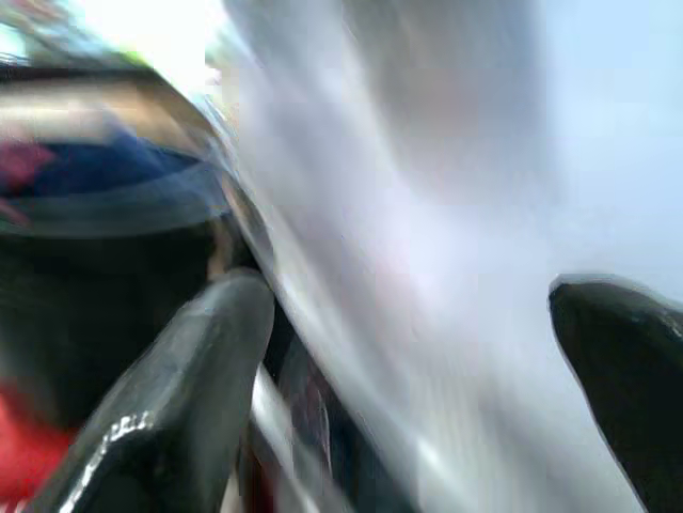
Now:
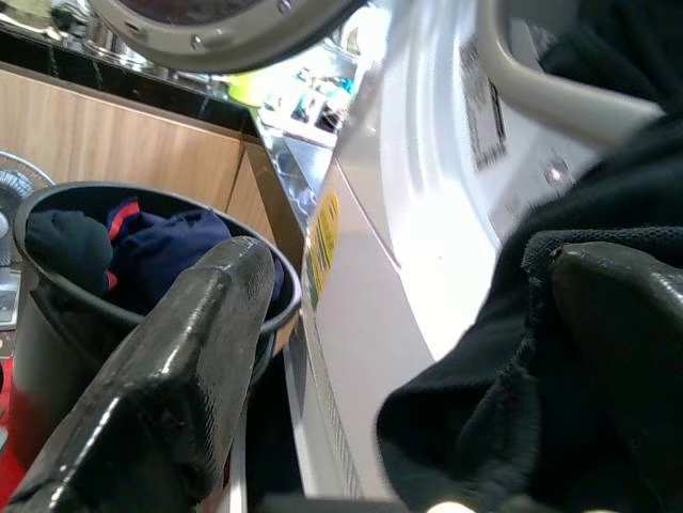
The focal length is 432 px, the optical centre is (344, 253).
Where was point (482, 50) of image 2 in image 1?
out of view
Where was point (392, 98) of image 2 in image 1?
out of view
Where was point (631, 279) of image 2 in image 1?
on the gripper
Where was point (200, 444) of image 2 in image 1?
on the gripper
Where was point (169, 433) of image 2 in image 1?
on the gripper
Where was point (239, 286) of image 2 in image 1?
on the gripper
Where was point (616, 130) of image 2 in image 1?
out of view
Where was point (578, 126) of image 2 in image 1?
out of view
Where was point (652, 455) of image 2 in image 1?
on the gripper
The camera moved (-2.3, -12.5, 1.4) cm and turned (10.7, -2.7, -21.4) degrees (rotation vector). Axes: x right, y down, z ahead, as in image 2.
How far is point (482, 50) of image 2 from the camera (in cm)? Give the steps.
Same point in image 1: out of view, so can't triangulate
Depth: about 21.7 cm
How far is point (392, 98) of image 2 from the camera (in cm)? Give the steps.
Same point in image 1: out of view, so can't triangulate
Depth: about 25.9 cm
